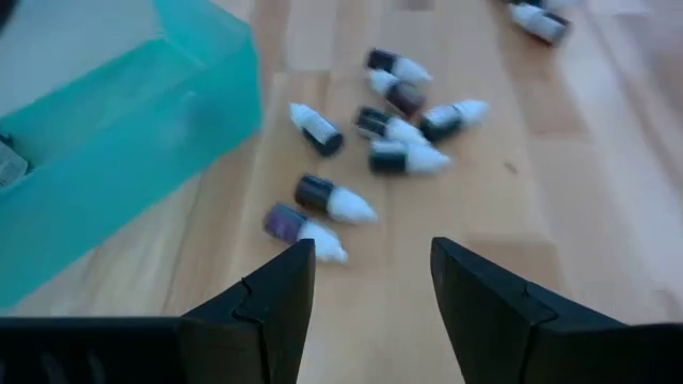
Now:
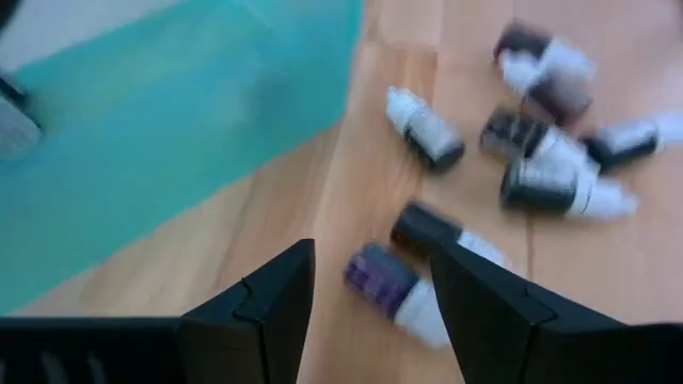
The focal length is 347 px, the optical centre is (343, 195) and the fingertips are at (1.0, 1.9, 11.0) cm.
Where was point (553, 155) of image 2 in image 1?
[397, 135]
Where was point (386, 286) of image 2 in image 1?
[288, 227]
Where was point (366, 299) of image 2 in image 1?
[278, 237]
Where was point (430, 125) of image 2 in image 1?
[318, 125]
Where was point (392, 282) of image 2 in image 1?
[291, 224]
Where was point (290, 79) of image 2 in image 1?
[216, 107]
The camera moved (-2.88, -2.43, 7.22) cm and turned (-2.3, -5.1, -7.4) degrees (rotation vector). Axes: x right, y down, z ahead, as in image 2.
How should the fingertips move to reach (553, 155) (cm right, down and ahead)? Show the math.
In image 1: (397, 135)
Lens distortion: small
With the camera's turn undone = (397, 135) rotated by (2.3, 5.1, 7.4) degrees = (438, 129)
Parallax in x = 438 - 553 = -115 px
Pixels from centre = 438 - 343 = 95 px
Depth = (focal length · move right - pixels from centre · move ahead) / parallax = (347 · (-2.88) - 95 · 7.22) / (-115) = (-999.36 - 685.9) / (-115) = -1685.26 / (-115) = 14.7 cm
Right of the camera = (x - centre x) · depth / focal length = (553 - 343) · 14.7 / 347 = 8.9 cm
Down from the camera = (y - centre y) · depth / focal length = (155 - 195) · 14.7 / 347 = -1.7 cm
Offset = (right, down, depth) - fingertips = (8.9, -1.7, 14.7) - (1.0, 1.9, 11.0) = (7.9, -3.6, 3.7) cm
Between the fingers? no
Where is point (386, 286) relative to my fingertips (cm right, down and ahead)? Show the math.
In image 1: (288, 227)
Lens distortion: small
With the camera's turn undone = (288, 227) rotated by (2.3, 5.1, 7.4) degrees = (317, 207)
Parallax in y = 207 - 286 = -79 px
Pixels from centre = 207 - 195 = 12 px
Depth = (focal length · move down - pixels from centre · move ahead) / parallax = (347 · (-2.43) - 12 · 7.22) / (-79) = (-843.21 - 86.64) / (-79) = -929.85 / (-79) = 11.8 cm
Right of the camera = (x - centre x) · depth / focal length = (386 - 343) · 11.8 / 347 = 1.5 cm
Down from the camera = (y - centre y) · depth / focal length = (286 - 195) · 11.8 / 347 = 3.1 cm
Offset = (right, down, depth) - fingertips = (1.5, 3.1, 11.8) - (1.0, 1.9, 11.0) = (0.5, 1.2, 0.8) cm
Between the fingers? maybe
